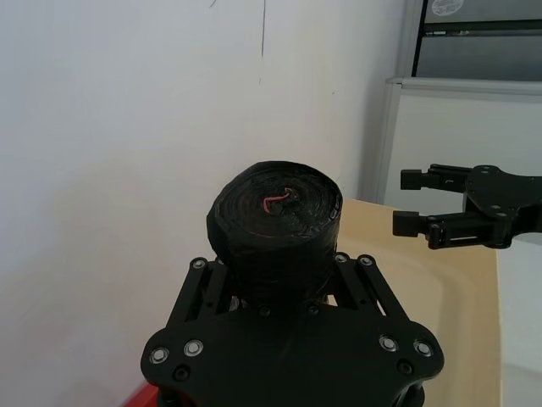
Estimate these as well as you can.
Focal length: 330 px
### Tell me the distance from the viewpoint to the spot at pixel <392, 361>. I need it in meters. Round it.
0.10

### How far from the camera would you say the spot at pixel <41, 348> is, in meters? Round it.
0.20

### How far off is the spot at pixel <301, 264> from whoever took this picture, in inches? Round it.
5

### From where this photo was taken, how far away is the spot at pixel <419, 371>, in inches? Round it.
4

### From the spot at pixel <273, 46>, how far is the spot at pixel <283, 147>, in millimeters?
108

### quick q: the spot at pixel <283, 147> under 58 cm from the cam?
yep

